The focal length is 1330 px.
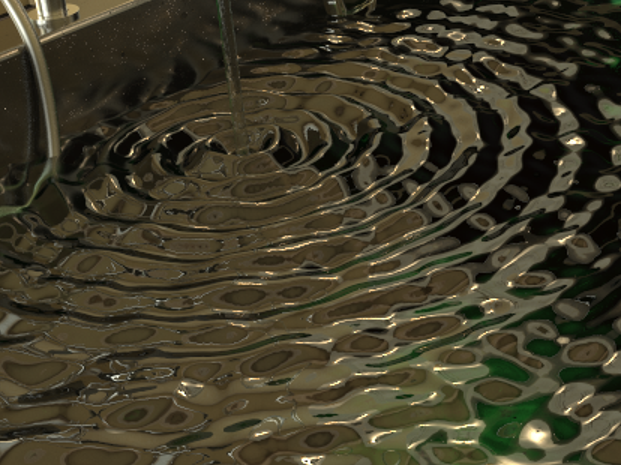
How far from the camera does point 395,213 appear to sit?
3.72 ft

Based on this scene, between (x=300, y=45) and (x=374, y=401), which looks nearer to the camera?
(x=374, y=401)

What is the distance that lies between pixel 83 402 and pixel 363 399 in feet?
0.63

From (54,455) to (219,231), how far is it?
317mm

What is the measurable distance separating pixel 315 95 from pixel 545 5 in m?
0.38

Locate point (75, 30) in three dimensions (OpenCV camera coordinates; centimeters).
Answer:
(-24, -20, 134)

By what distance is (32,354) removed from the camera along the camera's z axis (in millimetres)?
997

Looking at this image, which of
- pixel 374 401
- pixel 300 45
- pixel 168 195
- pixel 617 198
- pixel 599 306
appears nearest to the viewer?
pixel 374 401

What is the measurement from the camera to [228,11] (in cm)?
124

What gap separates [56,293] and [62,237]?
0.36 feet

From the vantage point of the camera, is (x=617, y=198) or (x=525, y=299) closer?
(x=525, y=299)

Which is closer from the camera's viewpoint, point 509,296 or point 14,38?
point 509,296

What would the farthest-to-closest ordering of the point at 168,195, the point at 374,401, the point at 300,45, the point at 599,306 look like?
1. the point at 300,45
2. the point at 168,195
3. the point at 599,306
4. the point at 374,401

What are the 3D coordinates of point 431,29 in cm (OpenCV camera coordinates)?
(14, -24, 157)

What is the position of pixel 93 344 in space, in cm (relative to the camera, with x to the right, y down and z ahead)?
(-16, 8, 101)

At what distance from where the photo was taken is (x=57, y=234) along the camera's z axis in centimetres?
119

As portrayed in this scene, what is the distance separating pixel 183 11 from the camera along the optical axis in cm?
145

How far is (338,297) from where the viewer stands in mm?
1020

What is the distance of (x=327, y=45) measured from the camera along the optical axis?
5.12ft

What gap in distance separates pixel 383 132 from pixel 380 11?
1.33ft

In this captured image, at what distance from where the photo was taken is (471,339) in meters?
0.95

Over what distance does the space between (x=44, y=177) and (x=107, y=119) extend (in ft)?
0.43

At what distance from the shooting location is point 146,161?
129 cm
